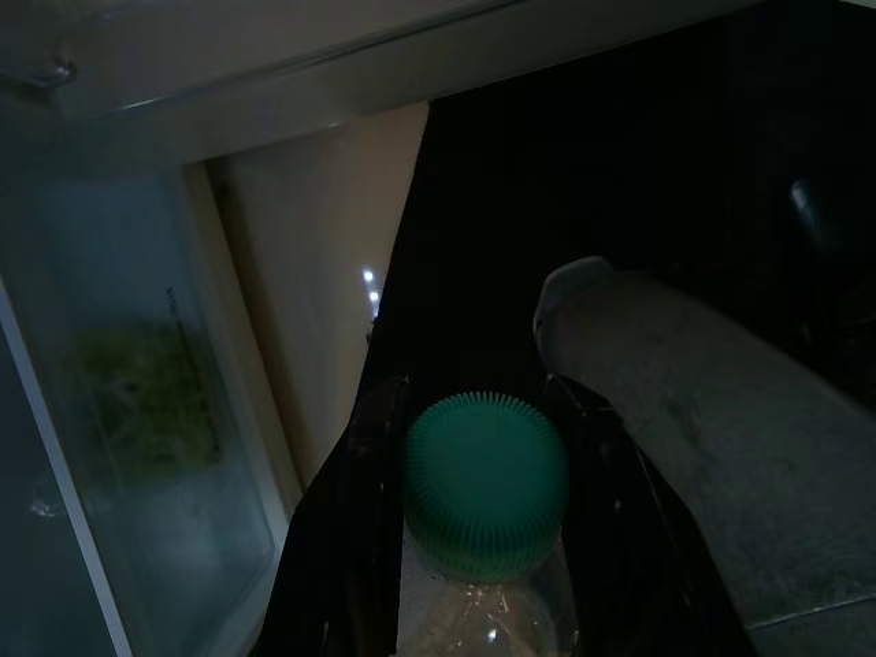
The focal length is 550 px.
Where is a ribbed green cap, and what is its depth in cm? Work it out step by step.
Pixel: (485, 457)
Opposite edges: (485, 393), (485, 581)
Size in the image = 581 - 393 = 188 px
Physical size ~ 3.0 cm
Depth = focal length * physical size / size in the image = 550 * 3.0 / 188 = 8.8 cm
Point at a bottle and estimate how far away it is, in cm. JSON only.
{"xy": [485, 578], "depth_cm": 8.4}
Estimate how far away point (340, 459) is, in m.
0.080
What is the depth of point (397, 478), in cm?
8.4
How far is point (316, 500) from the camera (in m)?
0.074
